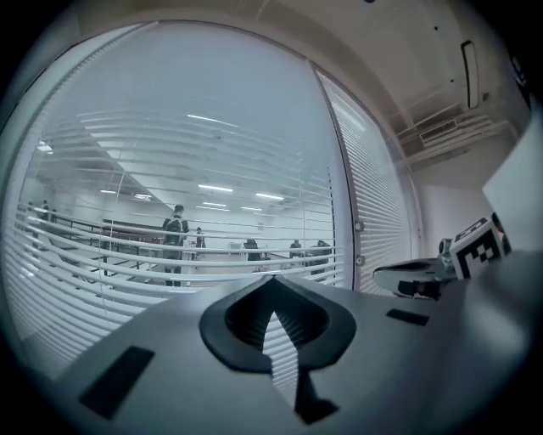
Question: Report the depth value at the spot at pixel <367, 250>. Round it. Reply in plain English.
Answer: The camera is 0.36 metres from the spot at pixel <367, 250>.

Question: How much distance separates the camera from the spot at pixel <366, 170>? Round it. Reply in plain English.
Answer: I'd estimate 0.46 metres.

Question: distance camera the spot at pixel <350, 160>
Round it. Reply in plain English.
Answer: That's 0.40 metres.

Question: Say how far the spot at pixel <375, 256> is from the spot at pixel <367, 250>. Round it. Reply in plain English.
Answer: Best guess: 0.08 metres.

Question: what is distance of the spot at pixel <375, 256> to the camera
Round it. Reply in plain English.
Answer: 0.39 metres, roughly.

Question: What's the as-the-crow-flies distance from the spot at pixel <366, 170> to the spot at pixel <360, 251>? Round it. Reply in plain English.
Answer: My estimate is 0.36 metres.

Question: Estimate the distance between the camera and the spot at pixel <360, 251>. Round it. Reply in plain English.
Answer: That's 0.33 metres.

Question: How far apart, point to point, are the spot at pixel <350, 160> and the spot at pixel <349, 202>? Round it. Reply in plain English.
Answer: approx 0.18 metres

